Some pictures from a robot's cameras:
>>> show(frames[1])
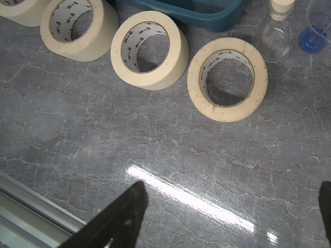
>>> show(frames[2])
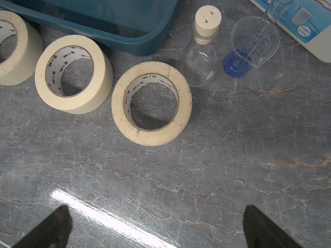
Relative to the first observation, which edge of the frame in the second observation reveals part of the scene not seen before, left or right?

Right.

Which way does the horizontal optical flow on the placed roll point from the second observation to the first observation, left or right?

Right.

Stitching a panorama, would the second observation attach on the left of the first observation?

No.

